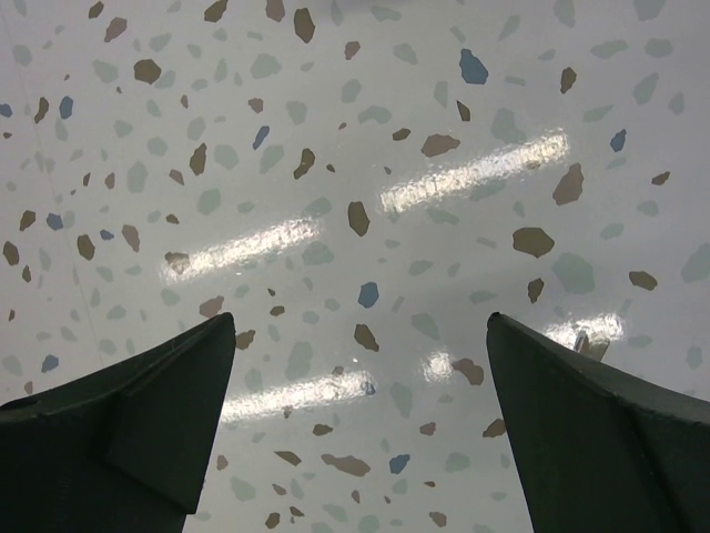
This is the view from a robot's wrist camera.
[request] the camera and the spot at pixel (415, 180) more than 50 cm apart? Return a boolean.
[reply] false
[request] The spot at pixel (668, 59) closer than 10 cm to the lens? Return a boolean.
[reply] false
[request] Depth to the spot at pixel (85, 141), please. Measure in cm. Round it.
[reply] 30
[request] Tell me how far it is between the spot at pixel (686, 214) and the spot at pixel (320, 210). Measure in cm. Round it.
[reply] 19
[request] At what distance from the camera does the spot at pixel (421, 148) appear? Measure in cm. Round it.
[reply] 24
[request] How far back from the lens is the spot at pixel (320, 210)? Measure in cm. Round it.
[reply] 26
